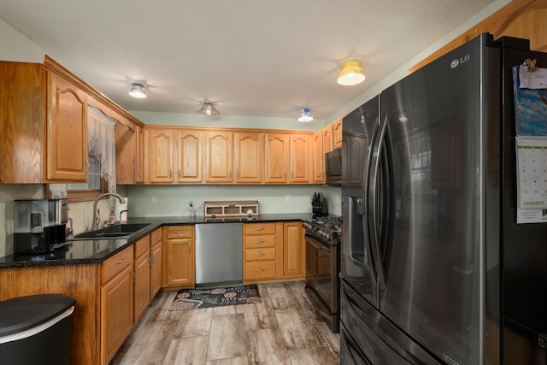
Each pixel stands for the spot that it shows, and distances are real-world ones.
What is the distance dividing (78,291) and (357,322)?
5.88 ft

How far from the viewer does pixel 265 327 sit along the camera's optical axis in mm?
2379

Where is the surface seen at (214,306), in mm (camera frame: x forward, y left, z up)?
(2791, 693, -1447)

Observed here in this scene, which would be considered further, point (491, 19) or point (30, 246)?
point (30, 246)

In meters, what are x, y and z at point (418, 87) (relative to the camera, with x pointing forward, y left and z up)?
(0.93, -0.56, 0.37)

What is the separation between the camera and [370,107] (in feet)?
4.07

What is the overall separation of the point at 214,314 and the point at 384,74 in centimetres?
311

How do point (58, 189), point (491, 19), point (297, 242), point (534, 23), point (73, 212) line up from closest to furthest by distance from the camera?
1. point (534, 23)
2. point (491, 19)
3. point (58, 189)
4. point (73, 212)
5. point (297, 242)

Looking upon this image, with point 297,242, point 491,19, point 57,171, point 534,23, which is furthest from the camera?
point 297,242

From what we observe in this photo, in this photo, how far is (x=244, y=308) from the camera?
276 centimetres

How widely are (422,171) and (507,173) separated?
0.75ft

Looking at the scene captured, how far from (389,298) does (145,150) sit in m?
3.43

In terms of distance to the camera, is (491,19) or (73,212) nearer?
(491,19)

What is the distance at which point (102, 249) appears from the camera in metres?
1.82

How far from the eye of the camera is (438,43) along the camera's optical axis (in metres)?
1.89

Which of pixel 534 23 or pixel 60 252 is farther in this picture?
pixel 60 252

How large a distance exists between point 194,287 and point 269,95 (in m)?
2.72

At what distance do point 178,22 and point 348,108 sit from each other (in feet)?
7.77

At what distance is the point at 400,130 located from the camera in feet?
3.31

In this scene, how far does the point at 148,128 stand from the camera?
3.42 metres

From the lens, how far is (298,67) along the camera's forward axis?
2.28m

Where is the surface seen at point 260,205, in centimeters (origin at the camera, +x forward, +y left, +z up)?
(399, 22, -38)

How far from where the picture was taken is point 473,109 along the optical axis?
73cm
